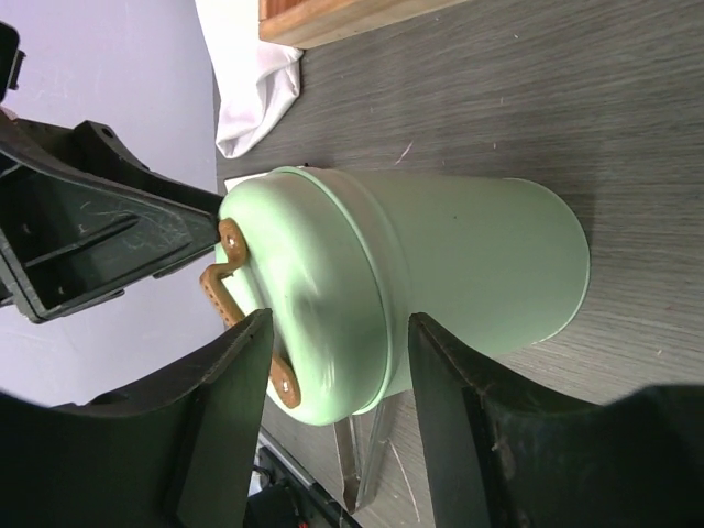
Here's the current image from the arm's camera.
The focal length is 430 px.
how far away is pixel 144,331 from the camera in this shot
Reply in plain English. Measured from the camera, pixel 144,331 is 27.9 in away.
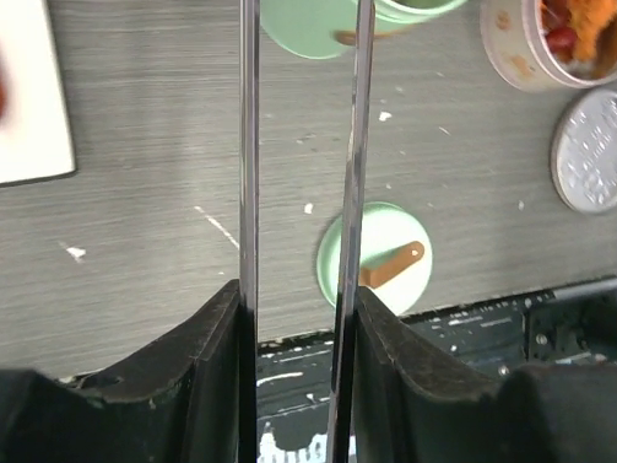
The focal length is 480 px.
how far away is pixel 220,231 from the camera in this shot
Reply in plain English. Measured from the camera, pixel 220,231 is 15.6 in away.
